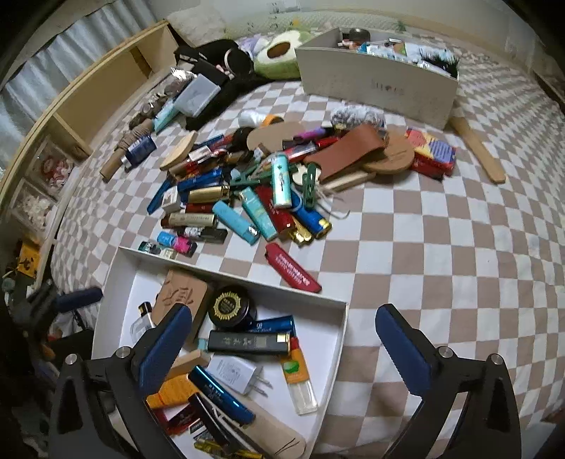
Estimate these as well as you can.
Q: camera distance: the white charger seen at (234, 372) less than the red lighter seen at (291, 272)?
A) Yes
B) No
A: A
Q: Check which of the white tray seen at (117, 282) and the black round tin seen at (231, 308) is farther from the camera.
A) the black round tin
B) the white tray
A: B
Q: Tell me which of the black lighter seen at (247, 342) and the beige box seen at (374, 81) is more distant from the lens.
A) the beige box
B) the black lighter
A: A
Q: how much deeper in the frame is the spot at pixel (437, 209) than the spot at pixel (324, 374)
A) 2.4 inches
B) 1.6 inches
C) 5.3 inches
D) 3.6 inches
A: B
Q: Quick one: depth of the spot at pixel (307, 135)?
A) 22.5 inches
B) 10.8 inches
A: B
Q: Looking at this photo, would you say the spot at pixel (257, 93) is nearer to the camera than the spot at pixel (314, 176)?
A) Yes
B) No
A: B
Q: the spot at pixel (329, 250) or the spot at pixel (291, 297) nearer to camera
A) the spot at pixel (291, 297)
B) the spot at pixel (329, 250)
A: A
